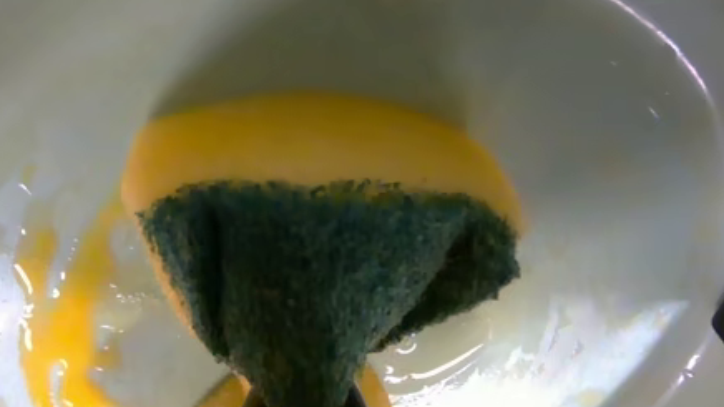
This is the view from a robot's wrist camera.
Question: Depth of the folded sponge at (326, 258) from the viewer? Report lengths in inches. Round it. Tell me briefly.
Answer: Around 3 inches.

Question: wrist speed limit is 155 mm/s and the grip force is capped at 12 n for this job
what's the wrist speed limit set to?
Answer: 155 mm/s

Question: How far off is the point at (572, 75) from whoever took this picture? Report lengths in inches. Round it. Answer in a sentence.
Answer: It's 4 inches away.

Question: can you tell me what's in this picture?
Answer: a yellow sponge with a dark green scrubby side is pinched and folded against a shiny white surface that has wet yellow smears on it.

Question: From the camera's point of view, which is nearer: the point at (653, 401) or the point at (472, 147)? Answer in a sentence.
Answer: I'd say the point at (472, 147).

